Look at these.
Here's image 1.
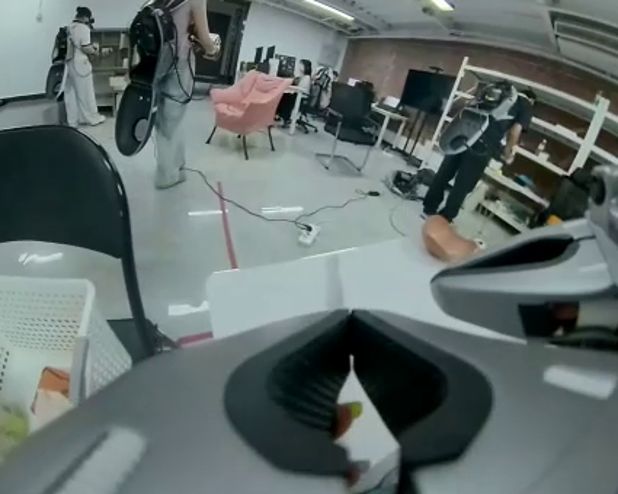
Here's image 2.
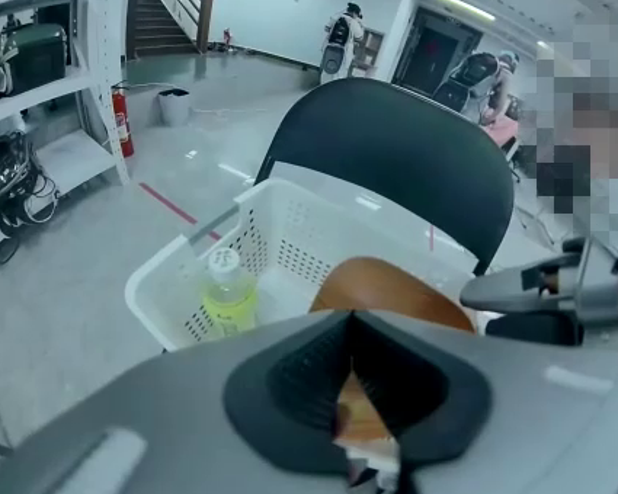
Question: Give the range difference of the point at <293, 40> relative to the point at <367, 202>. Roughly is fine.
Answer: 1.6m

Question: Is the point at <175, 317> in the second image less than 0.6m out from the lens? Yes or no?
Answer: yes

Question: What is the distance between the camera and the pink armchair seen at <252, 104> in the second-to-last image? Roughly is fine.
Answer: 1.8m

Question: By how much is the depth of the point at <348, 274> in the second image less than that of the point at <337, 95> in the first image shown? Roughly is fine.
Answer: 1.7m

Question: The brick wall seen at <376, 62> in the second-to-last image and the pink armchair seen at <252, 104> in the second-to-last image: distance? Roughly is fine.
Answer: 4.4m

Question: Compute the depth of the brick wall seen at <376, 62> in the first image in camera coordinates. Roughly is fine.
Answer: 3.9m

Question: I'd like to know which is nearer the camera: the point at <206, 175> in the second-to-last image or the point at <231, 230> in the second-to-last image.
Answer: the point at <231, 230> in the second-to-last image

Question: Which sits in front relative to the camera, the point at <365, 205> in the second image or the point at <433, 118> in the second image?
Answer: the point at <433, 118> in the second image

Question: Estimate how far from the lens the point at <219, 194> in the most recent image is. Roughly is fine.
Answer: 1.2m

